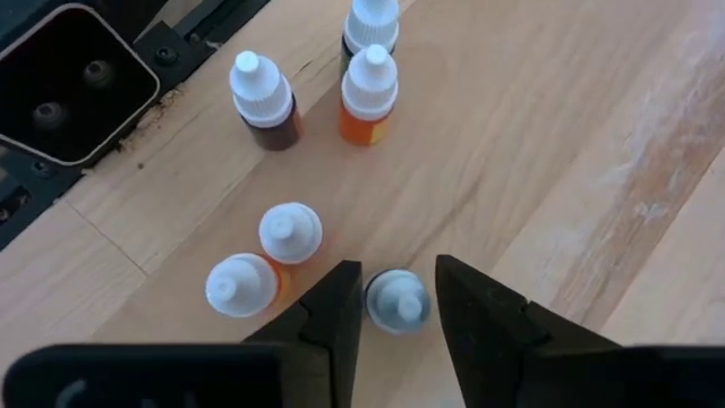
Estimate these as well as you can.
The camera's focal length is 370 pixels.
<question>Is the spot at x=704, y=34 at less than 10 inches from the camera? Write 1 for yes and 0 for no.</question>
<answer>1</answer>
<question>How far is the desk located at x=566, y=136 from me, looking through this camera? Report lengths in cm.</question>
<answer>14.9 centimeters.</answer>
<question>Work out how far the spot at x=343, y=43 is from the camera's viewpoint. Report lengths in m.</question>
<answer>0.124 meters.</answer>
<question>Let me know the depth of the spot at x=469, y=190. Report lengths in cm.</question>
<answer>14.2 centimeters.</answer>
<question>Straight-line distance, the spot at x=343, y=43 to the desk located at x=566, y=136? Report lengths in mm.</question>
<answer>97 millimeters.</answer>
